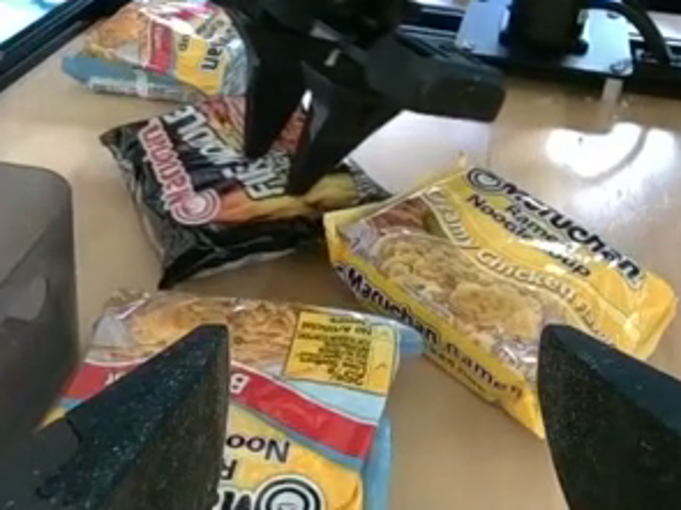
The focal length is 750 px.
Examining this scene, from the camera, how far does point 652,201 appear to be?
445 mm

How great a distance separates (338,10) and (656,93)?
336 millimetres

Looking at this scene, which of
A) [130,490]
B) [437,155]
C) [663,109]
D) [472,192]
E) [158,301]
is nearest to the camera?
[130,490]

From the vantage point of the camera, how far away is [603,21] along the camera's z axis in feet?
1.913

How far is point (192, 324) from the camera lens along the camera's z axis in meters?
0.294

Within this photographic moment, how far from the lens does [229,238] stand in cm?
36.3

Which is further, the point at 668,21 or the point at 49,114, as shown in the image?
the point at 668,21

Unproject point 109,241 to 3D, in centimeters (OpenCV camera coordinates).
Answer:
(-12.2, -0.7, 38.9)

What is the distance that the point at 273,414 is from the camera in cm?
26.7

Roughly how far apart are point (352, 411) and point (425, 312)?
2.80 inches

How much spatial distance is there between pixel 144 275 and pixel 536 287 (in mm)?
187

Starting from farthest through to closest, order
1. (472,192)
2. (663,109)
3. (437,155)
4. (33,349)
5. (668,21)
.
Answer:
1. (668,21)
2. (663,109)
3. (437,155)
4. (472,192)
5. (33,349)

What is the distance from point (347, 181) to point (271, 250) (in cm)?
5.4

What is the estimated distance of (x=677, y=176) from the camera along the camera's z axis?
46.7 centimetres

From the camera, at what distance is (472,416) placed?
31.5 centimetres

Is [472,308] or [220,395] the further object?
[472,308]

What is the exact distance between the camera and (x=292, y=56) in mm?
340

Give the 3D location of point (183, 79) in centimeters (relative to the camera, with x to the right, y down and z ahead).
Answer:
(-10.5, -11.7, 49.0)

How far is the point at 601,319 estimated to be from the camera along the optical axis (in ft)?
1.050

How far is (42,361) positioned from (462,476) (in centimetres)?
16.7

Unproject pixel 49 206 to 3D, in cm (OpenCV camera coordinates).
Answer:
(-11.6, -1.9, 29.2)

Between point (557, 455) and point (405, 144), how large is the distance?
39.3 cm

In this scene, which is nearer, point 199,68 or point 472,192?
point 472,192
